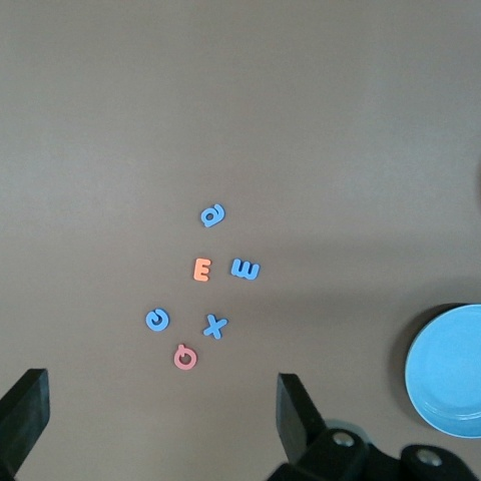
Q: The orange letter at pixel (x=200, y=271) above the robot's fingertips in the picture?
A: Yes.
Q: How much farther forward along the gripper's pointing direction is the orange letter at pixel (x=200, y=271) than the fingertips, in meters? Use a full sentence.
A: The approach-axis offset between the TCP and the orange letter at pixel (x=200, y=271) is 0.397m.
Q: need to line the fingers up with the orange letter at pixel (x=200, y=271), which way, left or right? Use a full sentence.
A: To line up with the orange letter at pixel (x=200, y=271), the gripper must shift right.
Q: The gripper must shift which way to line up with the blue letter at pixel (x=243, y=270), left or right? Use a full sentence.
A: For alignment with the blue letter at pixel (x=243, y=270), the direction of travel is right.
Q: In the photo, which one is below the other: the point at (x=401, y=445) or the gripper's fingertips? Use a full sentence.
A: In the photo, the point at (x=401, y=445) is below the gripper's fingertips.
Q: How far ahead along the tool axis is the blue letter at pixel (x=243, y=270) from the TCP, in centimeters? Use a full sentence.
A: The forward distance from the fingertips along the gripper's axis to the blue letter at pixel (x=243, y=270) is 39.6cm.
